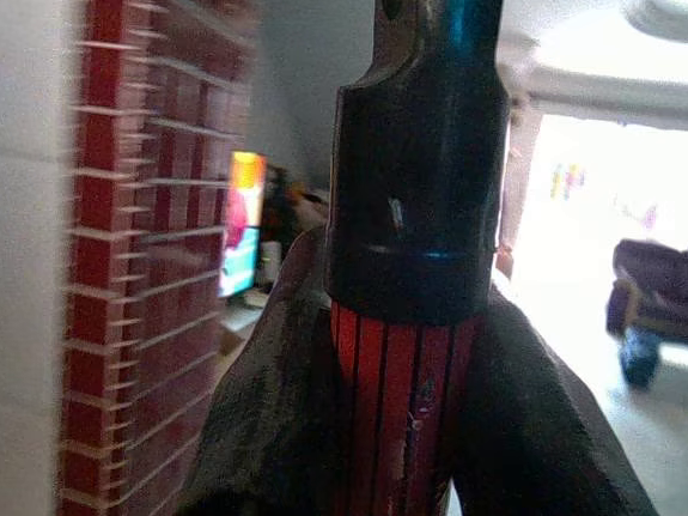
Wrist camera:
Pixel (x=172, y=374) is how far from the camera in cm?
~48 centimeters.
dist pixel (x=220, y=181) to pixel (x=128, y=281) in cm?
~15 centimeters.
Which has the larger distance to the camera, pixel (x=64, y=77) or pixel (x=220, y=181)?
Pixel (x=220, y=181).
